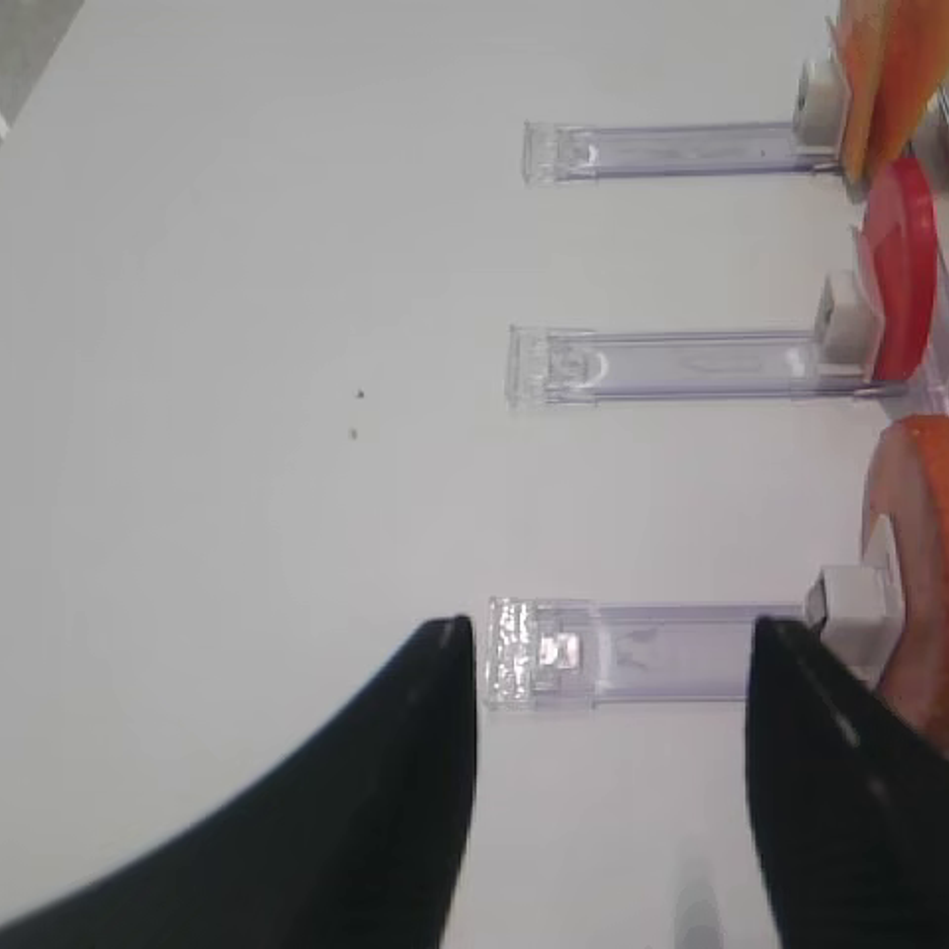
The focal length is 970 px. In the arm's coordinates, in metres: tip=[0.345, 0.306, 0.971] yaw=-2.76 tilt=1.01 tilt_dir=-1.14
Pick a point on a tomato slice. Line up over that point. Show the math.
Tomato slice: pixel (902, 242)
Spot straight below the gripper: (653, 931)
Error right in the picture ≈ 0.095 m
Error up in the picture ≈ 0.198 m
Picture right, in the arm's axes = (cos(yaw), sin(yaw)) = (cos(-2.76), sin(-2.76)) = (-0.928, -0.372)
Picture up, in the arm's axes = (-sin(yaw), cos(yaw)) = (0.372, -0.928)
Move = error right × picture right + error up × picture up = 0.095 × (-0.928, -0.372) + 0.198 × (0.372, -0.928) = (-0.015, -0.219) m
Target = tip + move = (0.345, 0.306) + (-0.015, -0.219) = (0.330, 0.087) m
Length of the move = √((-0.015)² + (-0.219)²) = 0.220 m
Lined up before moving (within 0.02 m)? 0.220 ≥ 0.02, so no
